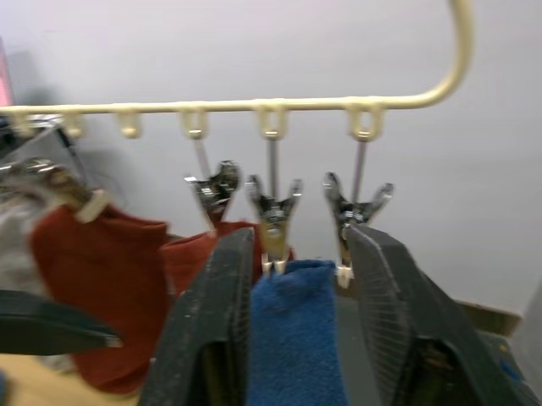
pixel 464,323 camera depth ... 0.064 m.
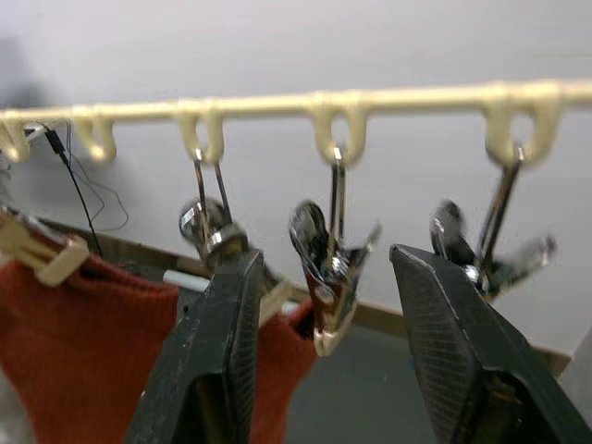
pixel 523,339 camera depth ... 0.064 m.
